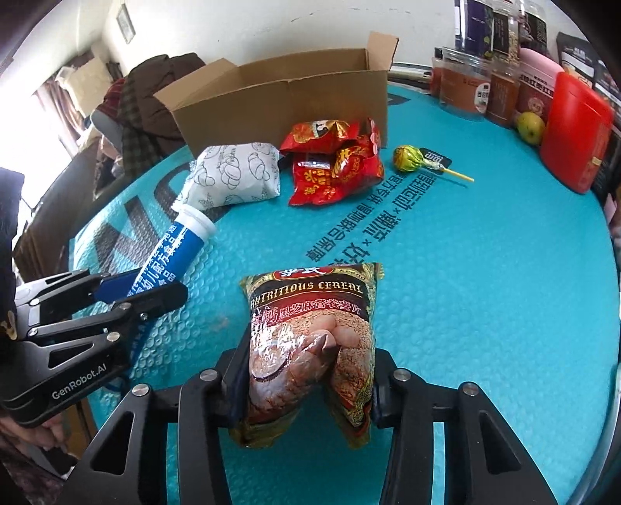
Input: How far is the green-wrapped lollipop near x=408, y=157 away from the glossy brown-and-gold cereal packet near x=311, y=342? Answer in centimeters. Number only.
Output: 17.7
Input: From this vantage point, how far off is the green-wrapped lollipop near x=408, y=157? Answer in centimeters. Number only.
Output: 17.5
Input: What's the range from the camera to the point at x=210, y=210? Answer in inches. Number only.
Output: 8.1
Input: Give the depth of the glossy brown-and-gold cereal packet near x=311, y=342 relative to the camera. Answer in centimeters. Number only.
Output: 6.9
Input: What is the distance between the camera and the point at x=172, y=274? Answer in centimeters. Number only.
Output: 13.5
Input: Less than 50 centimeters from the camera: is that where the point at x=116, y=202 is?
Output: yes
